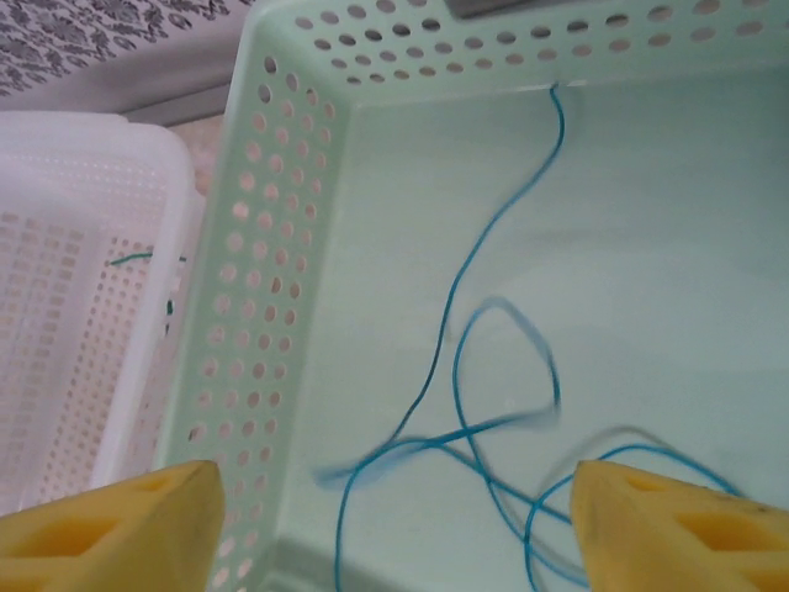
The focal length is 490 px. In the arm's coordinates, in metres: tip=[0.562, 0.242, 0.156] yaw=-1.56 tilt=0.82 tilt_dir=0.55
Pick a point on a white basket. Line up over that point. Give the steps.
White basket: pixel (96, 191)
Where the gripper would land: (546, 443)
Error right in the picture ≈ -0.267 m
Error up in the picture ≈ 0.157 m
Picture right, in the arm's axes = (cos(yaw), sin(yaw)) = (cos(-1.56), sin(-1.56)) = (0.011, -1.000)
Picture up, in the arm's axes = (-sin(yaw), cos(yaw)) = (1.000, 0.011)
Move = error right × picture right + error up × picture up = -0.267 × (0.011, -1.000) + 0.157 × (1.000, 0.011) = (0.154, 0.269) m
Goal = tip + move = (0.562, 0.242) + (0.154, 0.269) = (0.716, 0.511) m
Length of the move = √(0.154² + 0.269²) = 0.310 m
Lined up already (within 0.02 m)? 0.310 ≥ 0.02, so no
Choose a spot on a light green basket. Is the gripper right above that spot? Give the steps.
Light green basket: pixel (387, 120)
Where the gripper would land: (546, 443)
Error right in the picture ≈ -0.072 m
Error up in the picture ≈ 0.174 m
Picture right, in the arm's axes = (cos(yaw), sin(yaw)) = (cos(-1.56), sin(-1.56)) = (0.011, -1.000)
Picture up, in the arm's axes = (-sin(yaw), cos(yaw)) = (1.000, 0.011)
Move = error right × picture right + error up × picture up = -0.072 × (0.011, -1.000) + 0.174 × (1.000, 0.011) = (0.173, 0.074) m
Goal = tip + move = (0.562, 0.242) + (0.173, 0.074) = (0.735, 0.316) m
Length of the move = √(0.173² + 0.074²) = 0.188 m
Lined up (within 0.02 m)? 0.188 ≥ 0.02, so no
